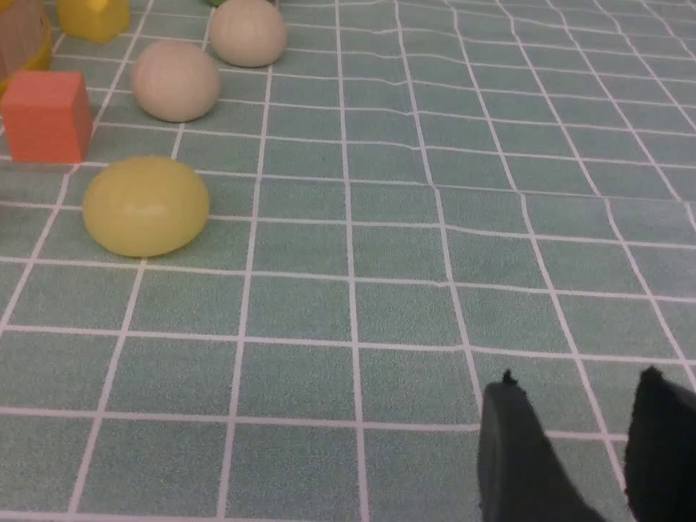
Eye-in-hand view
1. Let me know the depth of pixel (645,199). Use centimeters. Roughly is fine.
About 38 cm.
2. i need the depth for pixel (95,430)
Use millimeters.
About 239 mm.
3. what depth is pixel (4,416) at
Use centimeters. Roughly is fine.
About 24 cm.
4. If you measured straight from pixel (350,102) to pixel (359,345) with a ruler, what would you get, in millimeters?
About 206 mm.
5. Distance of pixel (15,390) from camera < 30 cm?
Yes.
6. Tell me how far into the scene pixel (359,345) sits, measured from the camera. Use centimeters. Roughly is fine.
About 28 cm.
